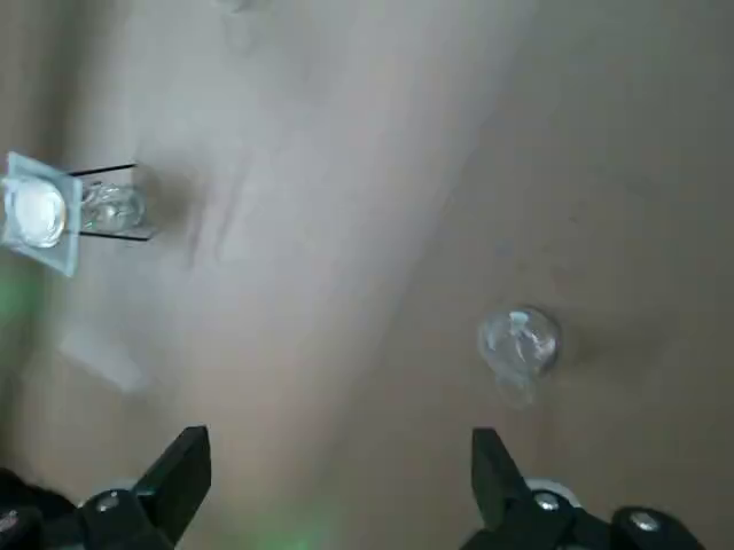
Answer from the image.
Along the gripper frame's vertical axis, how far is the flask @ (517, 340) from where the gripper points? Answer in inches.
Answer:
2.5 in down
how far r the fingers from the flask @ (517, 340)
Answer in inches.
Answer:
16.1 in
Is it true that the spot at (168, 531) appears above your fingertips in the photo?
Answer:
no
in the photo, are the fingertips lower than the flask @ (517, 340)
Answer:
yes
